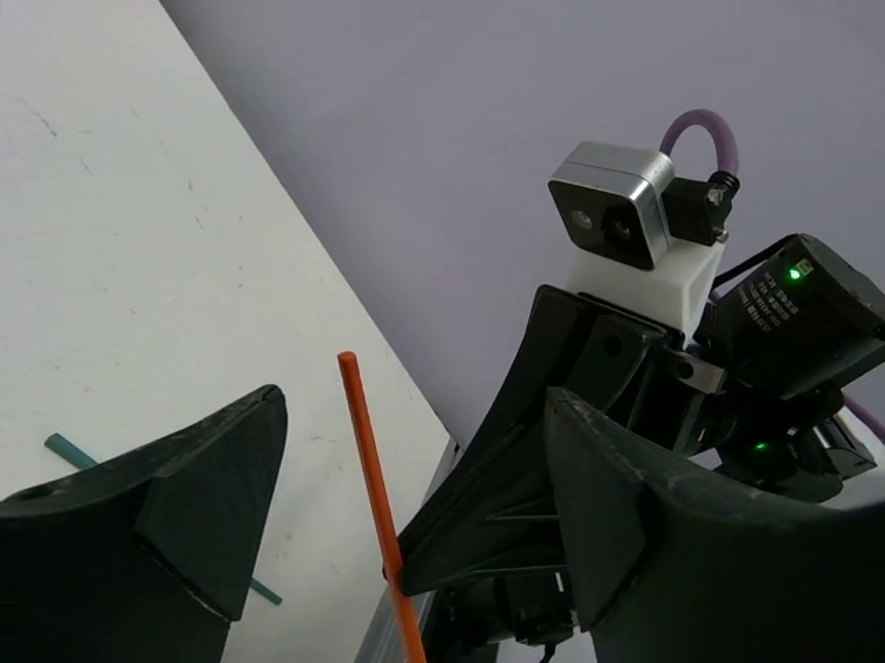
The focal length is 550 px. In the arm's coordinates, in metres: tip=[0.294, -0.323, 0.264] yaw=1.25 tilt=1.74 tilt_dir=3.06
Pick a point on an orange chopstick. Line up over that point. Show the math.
Orange chopstick: pixel (410, 631)
Going straight down, the gripper lands: left of the picture
Gap right in the picture ≈ 0.083 m
Gap up in the picture ≈ -0.011 m
Picture right, in the arm's axes = (cos(yaw), sin(yaw)) = (cos(1.25), sin(1.25)) = (0.315, 0.949)
Picture up, in the arm's axes = (-sin(yaw), cos(yaw)) = (-0.949, 0.315)
Move = gap right · picture right + gap up · picture up = 0.083 · (0.315, 0.949) + (-0.011) · (-0.949, 0.315) = (0.037, 0.075) m
Goal = tip + move = (0.294, -0.323) + (0.037, 0.075) = (0.331, -0.248) m
Distance to move = √(0.037² + 0.075²) = 0.084 m
Lined up before the move (within 0.02 m)? 0.084 ≥ 0.02, so no
